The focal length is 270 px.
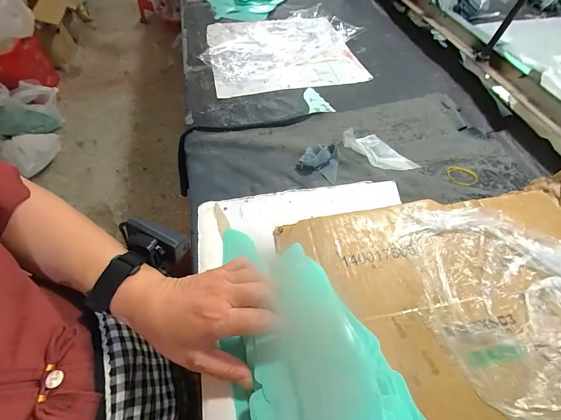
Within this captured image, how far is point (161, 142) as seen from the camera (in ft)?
4.597

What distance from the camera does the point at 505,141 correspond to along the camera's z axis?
0.478 meters

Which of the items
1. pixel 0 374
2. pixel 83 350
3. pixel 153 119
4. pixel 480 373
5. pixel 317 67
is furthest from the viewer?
pixel 153 119

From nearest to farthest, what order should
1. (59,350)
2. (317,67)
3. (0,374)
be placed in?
1. (0,374)
2. (59,350)
3. (317,67)

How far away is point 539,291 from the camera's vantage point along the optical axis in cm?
32.3

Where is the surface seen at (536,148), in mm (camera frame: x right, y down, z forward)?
(439, -106, 466)

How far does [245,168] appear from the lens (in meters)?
0.430

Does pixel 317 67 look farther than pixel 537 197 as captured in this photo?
Yes

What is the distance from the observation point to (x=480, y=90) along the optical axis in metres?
0.522

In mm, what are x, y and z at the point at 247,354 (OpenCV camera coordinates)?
(-34, 149, 279)

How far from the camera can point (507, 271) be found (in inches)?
13.43

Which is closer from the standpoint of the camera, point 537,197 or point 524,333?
point 524,333

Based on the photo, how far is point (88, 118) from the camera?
60.59 inches

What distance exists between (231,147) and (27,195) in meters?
0.267

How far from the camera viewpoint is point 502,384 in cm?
27.2

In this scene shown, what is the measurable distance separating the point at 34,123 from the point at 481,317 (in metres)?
1.847

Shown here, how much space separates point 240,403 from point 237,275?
12.5 centimetres

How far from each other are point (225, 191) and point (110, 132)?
144.9cm

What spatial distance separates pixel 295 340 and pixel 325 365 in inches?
1.41

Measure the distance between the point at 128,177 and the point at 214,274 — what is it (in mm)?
1263

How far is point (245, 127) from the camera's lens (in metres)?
0.476

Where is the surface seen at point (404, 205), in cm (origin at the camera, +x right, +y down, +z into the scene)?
(17.6, -0.6, 38.5)

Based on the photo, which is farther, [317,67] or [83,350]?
[317,67]
